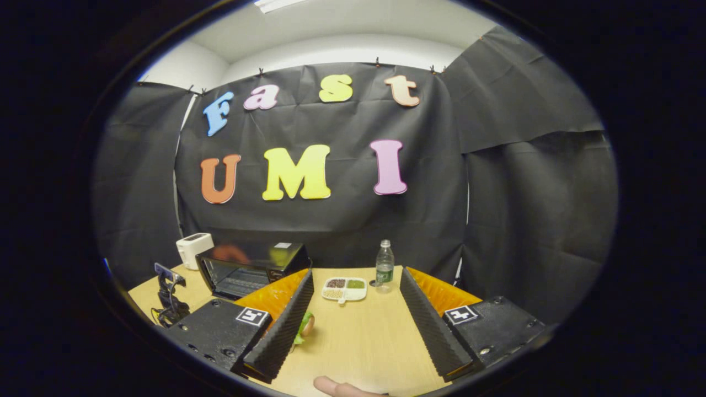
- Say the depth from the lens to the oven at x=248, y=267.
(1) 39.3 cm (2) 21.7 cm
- 1
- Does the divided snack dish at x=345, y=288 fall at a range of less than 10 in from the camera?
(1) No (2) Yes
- 1
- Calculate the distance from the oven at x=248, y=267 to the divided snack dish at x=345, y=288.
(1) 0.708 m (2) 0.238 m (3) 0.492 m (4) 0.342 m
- 4
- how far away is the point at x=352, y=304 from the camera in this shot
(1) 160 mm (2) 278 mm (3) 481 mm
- 3
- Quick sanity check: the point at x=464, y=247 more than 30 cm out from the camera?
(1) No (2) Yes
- 2
